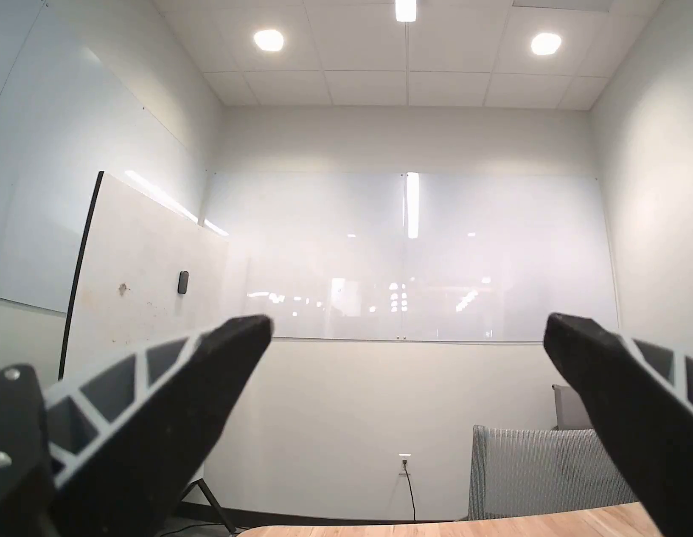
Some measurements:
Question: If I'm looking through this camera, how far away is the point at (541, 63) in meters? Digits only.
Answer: 2.5

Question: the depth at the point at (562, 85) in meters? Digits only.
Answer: 2.7

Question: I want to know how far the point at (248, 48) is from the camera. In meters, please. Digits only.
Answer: 2.7

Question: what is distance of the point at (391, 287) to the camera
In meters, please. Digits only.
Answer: 2.9

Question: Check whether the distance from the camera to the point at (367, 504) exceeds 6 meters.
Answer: No

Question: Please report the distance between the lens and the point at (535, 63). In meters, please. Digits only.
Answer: 2.5

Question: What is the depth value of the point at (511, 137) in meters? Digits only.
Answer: 3.0

